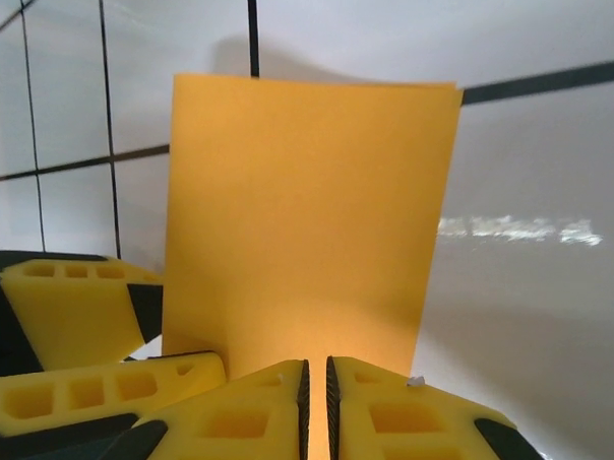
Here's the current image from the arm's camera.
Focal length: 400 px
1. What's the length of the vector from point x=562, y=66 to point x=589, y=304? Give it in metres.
I get 0.048m.
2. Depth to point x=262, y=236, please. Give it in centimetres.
12.2cm from the camera.
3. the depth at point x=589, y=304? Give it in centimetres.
7.9cm from the camera.
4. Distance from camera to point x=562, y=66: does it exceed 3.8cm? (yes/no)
Yes
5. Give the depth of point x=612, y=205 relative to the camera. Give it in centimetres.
The camera is 7.5cm from point x=612, y=205.
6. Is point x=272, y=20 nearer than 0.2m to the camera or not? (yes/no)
Yes
